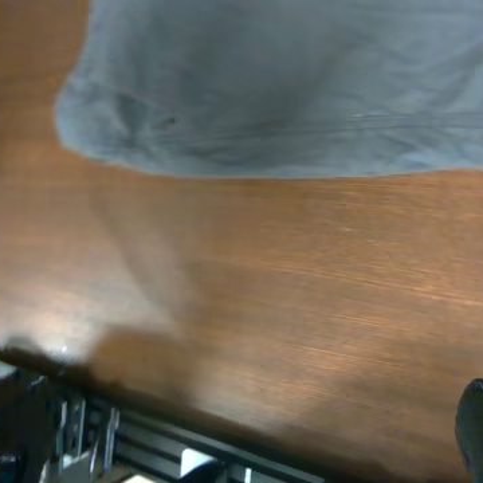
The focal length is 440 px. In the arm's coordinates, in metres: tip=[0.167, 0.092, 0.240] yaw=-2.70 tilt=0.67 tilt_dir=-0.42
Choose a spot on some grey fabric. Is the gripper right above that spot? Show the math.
Grey fabric: at (223, 87)
Spot straight below the gripper: (418, 307)
Gap right in the image ≈ -0.165 m
Gap up in the image ≈ 0.193 m
Image right, in the arm's axes = (cos(yaw), sin(yaw)) = (cos(-2.70), sin(-2.70)) = (-0.904, -0.427)
Image up, in the arm's axes = (-sin(yaw), cos(yaw)) = (0.427, -0.904)
Move = gap right · image right + gap up · image up = -0.165 · (-0.904, -0.427) + 0.193 · (0.427, -0.904) = (0.232, -0.104) m
New position = tip + move = (0.167, 0.092) + (0.232, -0.104) = (0.399, -0.012) m
Length of the move = √(0.232² + (-0.104)²) = 0.254 m
Lined up (within 0.02 m)? 0.254 ≥ 0.02, so no
